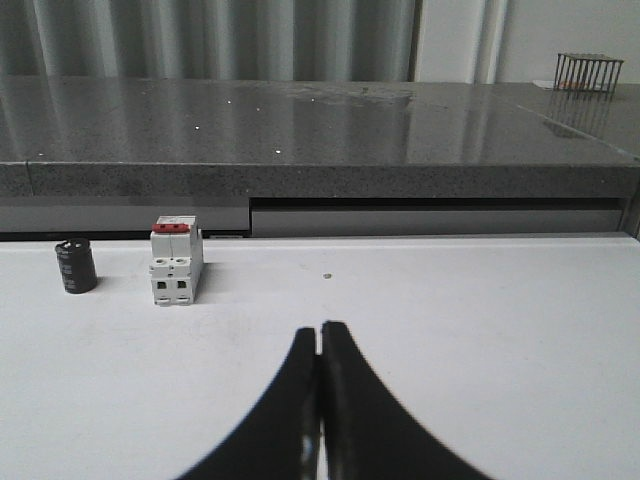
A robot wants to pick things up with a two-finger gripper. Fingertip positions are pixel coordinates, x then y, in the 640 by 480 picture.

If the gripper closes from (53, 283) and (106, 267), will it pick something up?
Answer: Yes

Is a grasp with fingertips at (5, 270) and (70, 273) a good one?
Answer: No

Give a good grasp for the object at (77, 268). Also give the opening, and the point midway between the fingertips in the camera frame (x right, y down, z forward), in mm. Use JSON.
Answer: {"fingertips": [[43, 272], [110, 273]], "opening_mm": 62, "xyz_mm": [-229, 43, 473]}

